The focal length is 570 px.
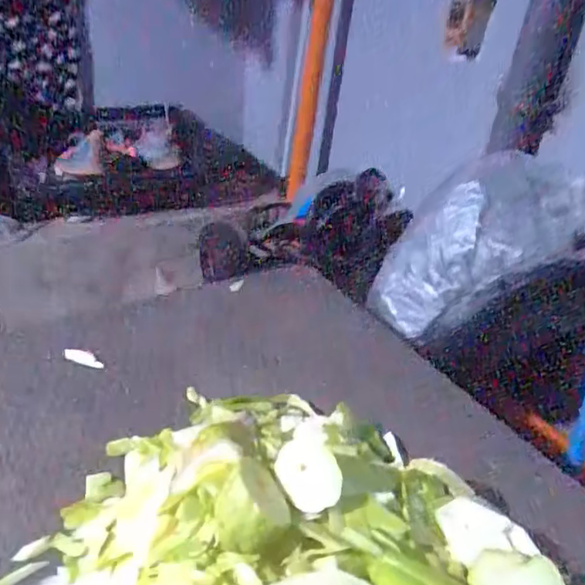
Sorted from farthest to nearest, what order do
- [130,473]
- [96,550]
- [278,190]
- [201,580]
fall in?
[278,190]
[130,473]
[96,550]
[201,580]

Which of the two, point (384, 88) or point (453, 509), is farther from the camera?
point (384, 88)

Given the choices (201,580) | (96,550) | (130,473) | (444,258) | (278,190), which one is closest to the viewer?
(201,580)

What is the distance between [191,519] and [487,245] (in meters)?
0.665

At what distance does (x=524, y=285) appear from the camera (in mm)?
990

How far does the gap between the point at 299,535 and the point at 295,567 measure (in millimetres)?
29

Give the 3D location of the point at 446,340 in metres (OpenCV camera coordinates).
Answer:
(0.293, 0.094, 1.090)

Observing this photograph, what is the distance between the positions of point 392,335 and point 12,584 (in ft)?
2.582

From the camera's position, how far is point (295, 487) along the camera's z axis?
1.814 feet

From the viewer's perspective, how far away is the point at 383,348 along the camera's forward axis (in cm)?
113.8

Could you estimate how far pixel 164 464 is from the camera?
631 mm

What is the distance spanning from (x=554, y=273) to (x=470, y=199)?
192mm

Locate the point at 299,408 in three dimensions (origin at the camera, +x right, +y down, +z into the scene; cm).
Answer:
(0.9, 16.1, 77.5)

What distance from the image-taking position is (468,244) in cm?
96.8

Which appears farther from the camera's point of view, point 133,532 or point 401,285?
point 401,285

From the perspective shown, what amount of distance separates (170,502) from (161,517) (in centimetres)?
1.8

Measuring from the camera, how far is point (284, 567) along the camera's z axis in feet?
1.695

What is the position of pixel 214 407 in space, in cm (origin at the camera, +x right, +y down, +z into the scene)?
(-10.5, 15.6, 75.3)

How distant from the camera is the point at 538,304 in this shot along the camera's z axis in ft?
3.329

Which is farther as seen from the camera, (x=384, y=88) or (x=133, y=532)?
(x=384, y=88)

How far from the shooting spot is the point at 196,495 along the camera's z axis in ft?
1.836

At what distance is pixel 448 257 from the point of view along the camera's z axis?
3.228ft

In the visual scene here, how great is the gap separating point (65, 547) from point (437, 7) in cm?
89.0
